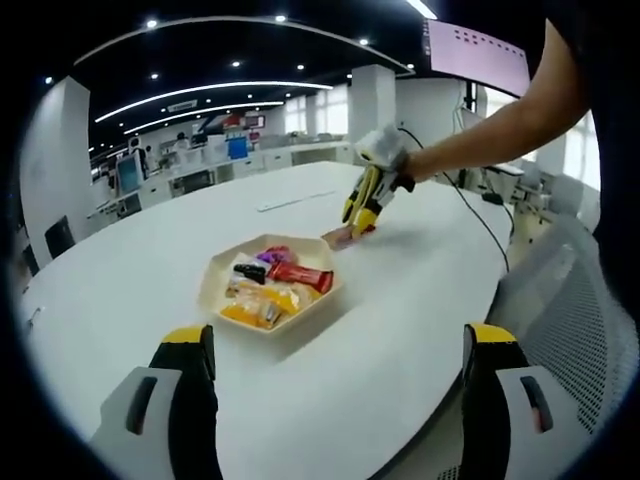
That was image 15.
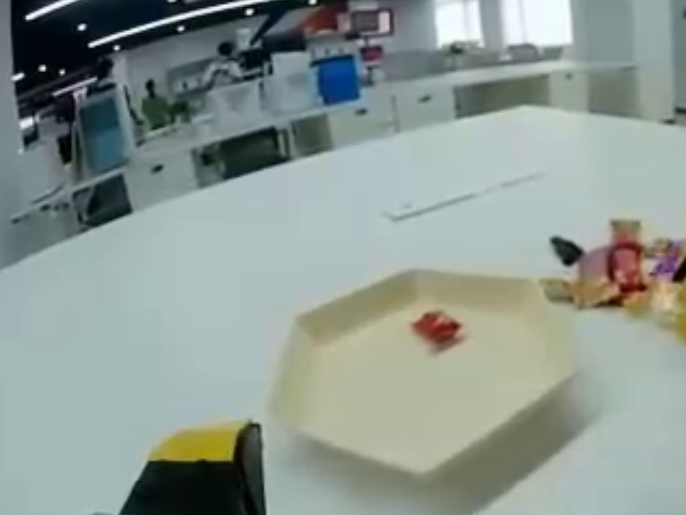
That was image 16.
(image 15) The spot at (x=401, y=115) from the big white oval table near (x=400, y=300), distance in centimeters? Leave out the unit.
552.5
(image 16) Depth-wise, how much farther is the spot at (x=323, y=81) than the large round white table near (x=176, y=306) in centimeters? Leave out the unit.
204.3
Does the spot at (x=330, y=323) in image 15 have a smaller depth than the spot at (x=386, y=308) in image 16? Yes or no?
yes
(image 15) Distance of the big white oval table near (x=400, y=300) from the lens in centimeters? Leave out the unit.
27.8
